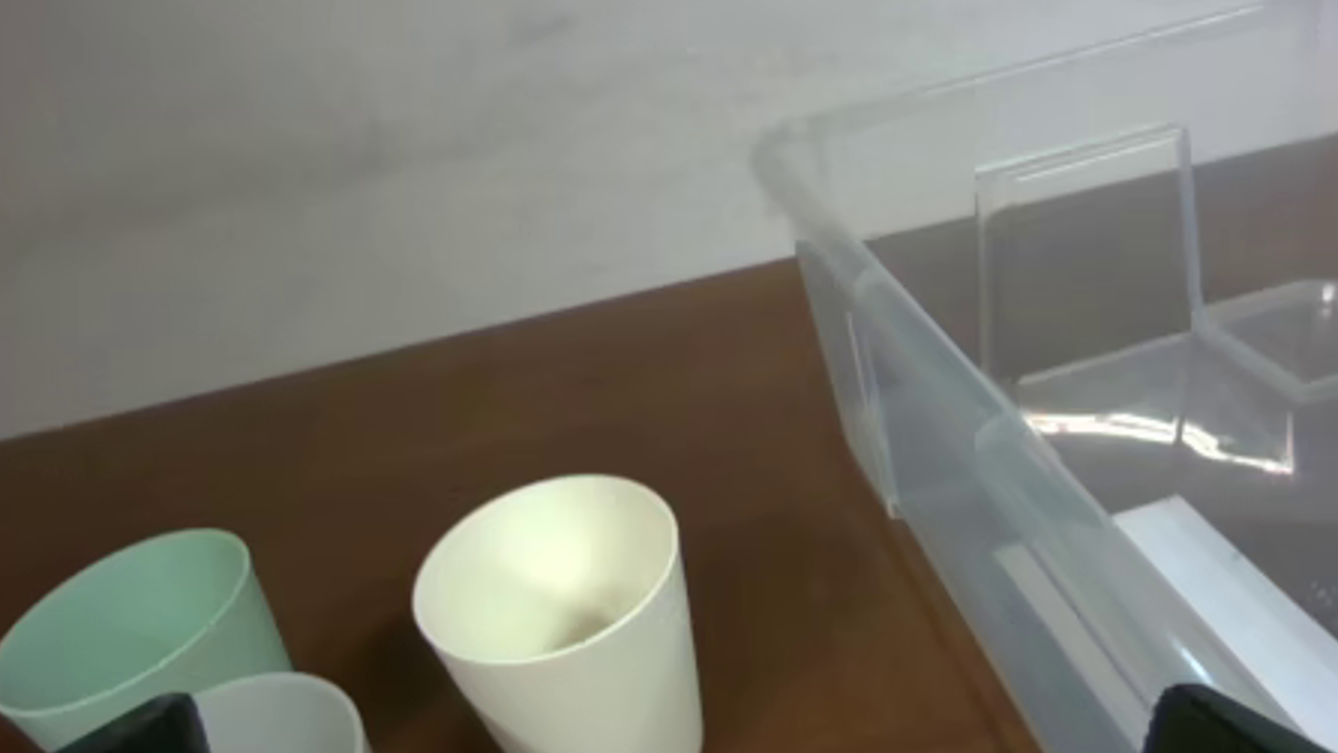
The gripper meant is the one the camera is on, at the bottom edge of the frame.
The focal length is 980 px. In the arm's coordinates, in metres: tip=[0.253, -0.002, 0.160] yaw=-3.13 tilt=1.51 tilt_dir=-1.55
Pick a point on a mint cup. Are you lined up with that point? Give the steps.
Mint cup: pixel (151, 625)
Where the gripper would land if lowered vertically: below the picture
Offset right in the picture ≈ -0.210 m
Offset up in the picture ≈ 0.182 m
Picture right, in the arm's axes = (cos(yaw), sin(yaw)) = (cos(-3.13), sin(-3.13)) = (-1.000, -0.012)
Picture up, in the arm's axes = (-sin(yaw), cos(yaw)) = (0.012, -1.000)
Move = offset right × picture right + offset up × picture up = -0.210 × (-1.000, -0.012) + 0.182 × (0.012, -1.000) = (0.212, -0.179) m
New position = tip + move = (0.253, -0.002) + (0.212, -0.179) = (0.465, -0.181) m
Length of the move = √(0.212² + (-0.179)²) = 0.277 m
Lined up (within 0.02 m)? 0.277 ≥ 0.02, so no
